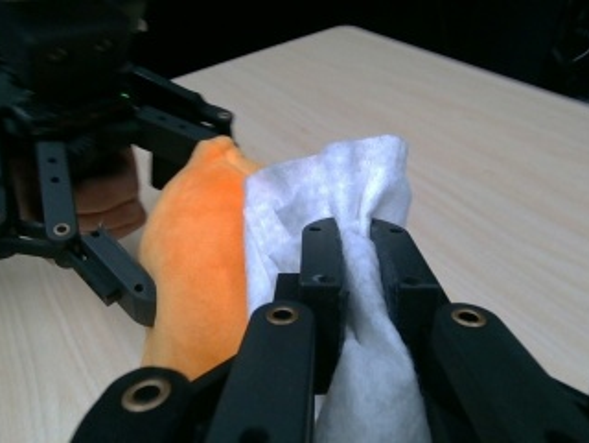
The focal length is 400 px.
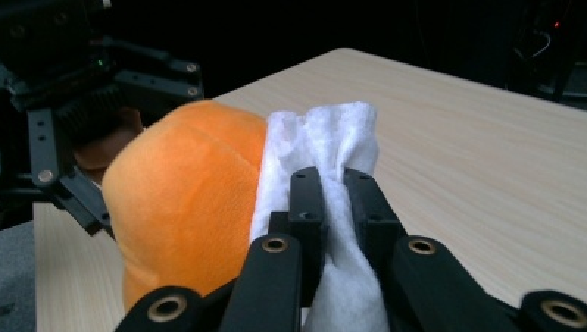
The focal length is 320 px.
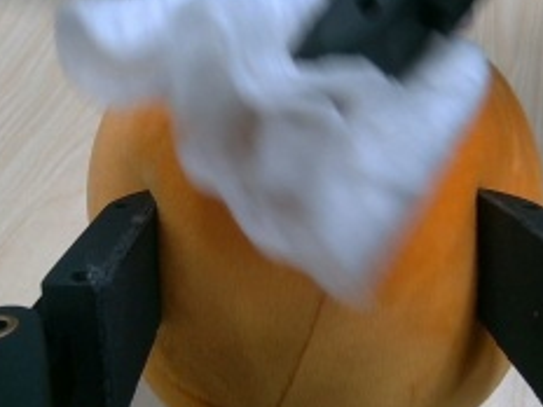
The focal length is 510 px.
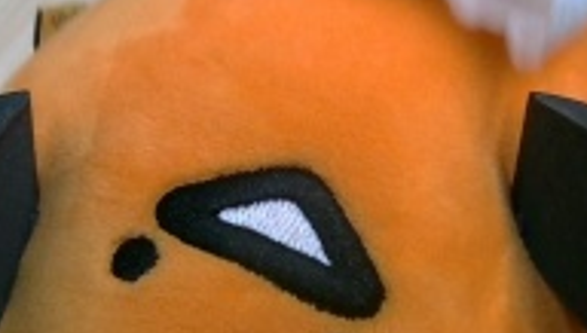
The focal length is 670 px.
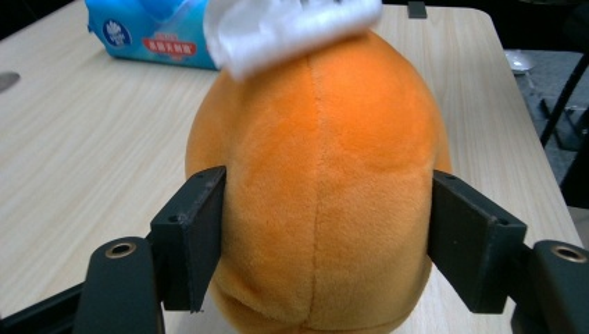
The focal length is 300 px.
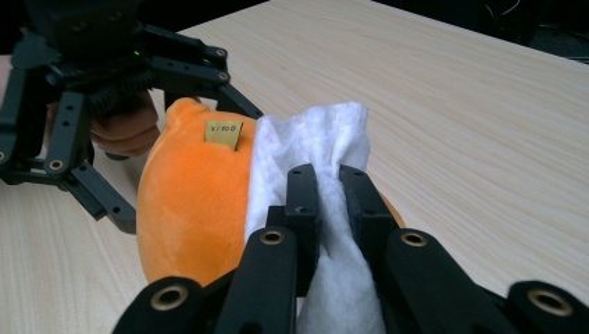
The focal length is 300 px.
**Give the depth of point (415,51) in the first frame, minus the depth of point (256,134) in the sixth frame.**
42.6 cm

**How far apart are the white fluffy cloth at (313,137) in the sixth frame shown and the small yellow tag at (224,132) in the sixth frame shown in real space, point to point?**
about 3.6 cm

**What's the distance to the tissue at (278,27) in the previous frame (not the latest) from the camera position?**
about 8.4 cm

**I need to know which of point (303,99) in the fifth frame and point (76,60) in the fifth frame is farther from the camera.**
point (76,60) in the fifth frame

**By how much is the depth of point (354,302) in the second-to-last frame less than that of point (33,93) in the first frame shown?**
9.1 cm

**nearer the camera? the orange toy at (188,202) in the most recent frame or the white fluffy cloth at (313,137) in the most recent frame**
the orange toy

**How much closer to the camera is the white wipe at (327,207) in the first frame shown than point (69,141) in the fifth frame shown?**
13.1 cm

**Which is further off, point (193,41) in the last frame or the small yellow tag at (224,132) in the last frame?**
point (193,41) in the last frame

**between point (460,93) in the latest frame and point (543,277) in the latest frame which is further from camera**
point (460,93) in the latest frame

